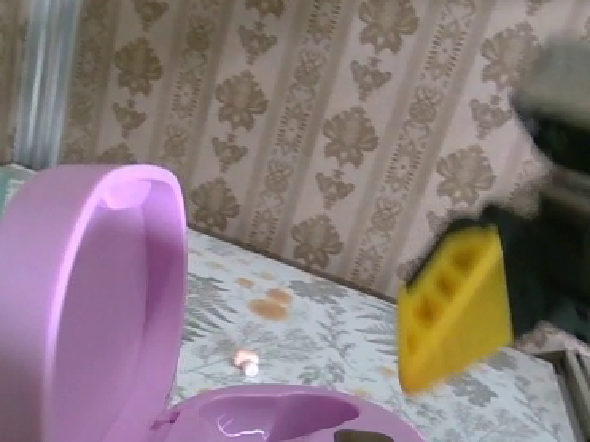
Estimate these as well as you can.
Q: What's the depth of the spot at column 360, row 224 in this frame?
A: 30.2 in.
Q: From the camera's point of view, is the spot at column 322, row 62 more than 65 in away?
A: No.
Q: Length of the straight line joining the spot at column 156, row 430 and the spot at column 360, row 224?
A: 27.4 in.
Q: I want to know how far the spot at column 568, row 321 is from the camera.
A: 9.9 in.
